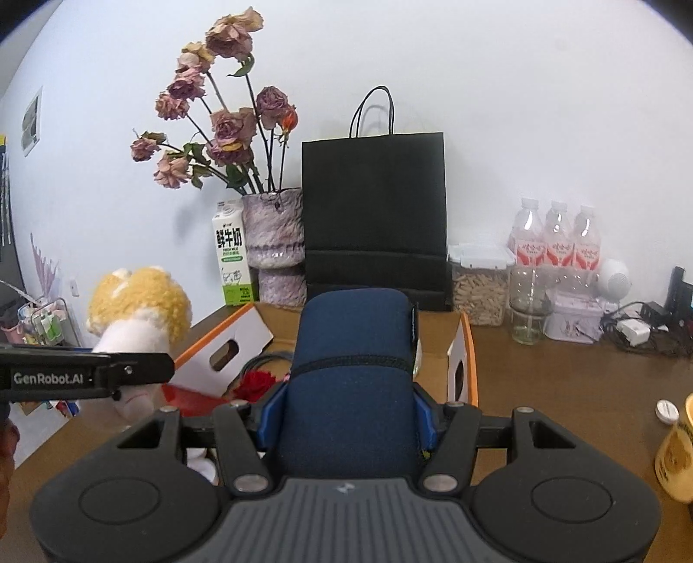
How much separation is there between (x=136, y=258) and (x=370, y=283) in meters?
0.842

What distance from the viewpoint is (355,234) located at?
1.786 feet

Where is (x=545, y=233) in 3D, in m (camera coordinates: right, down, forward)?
(0.361, -0.145, 0.497)

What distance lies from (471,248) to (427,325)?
216mm

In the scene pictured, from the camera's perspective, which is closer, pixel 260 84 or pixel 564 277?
pixel 564 277

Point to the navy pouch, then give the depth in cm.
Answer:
[353, 360], 12.5 cm

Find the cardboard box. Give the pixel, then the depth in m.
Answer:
(243, 334), 0.465 m

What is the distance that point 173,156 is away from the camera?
48.0 centimetres

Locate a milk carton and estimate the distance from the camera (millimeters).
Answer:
(232, 253), 656 millimeters

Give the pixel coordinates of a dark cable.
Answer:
(269, 362)

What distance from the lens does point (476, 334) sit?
0.512m

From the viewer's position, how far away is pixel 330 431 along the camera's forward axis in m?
0.101

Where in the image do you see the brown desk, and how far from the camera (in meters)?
(563, 390), 0.349 meters

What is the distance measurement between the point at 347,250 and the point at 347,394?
469mm

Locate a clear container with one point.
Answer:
[479,286]

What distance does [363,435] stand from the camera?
0.099 m

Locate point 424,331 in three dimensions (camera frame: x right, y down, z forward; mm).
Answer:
(108, 27, 443)

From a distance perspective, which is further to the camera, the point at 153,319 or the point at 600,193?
the point at 600,193

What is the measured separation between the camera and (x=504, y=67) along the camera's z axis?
0.418 meters

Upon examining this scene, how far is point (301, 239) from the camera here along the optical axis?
609 mm

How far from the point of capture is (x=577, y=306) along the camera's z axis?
442mm

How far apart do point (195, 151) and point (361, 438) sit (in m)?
0.649

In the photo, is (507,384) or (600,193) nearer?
(507,384)
